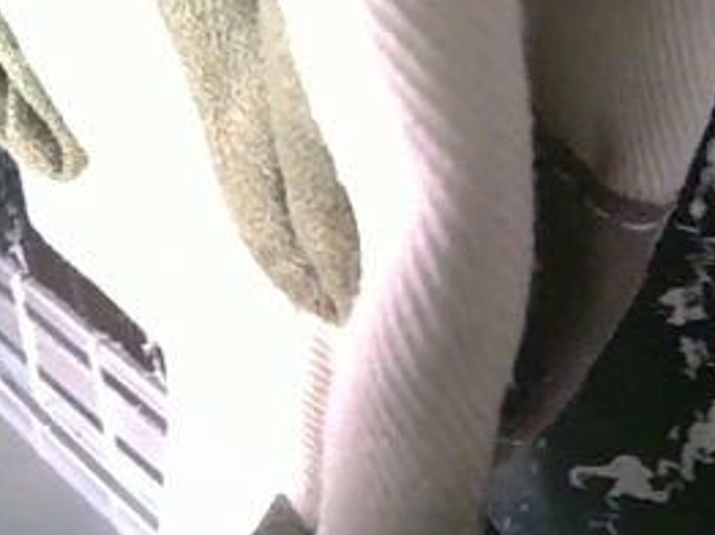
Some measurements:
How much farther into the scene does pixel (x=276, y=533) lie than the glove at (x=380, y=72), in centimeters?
3.7
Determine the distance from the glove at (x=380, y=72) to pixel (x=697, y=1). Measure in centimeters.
4.6
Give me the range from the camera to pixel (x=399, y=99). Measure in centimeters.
7.0
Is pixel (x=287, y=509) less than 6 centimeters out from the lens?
No
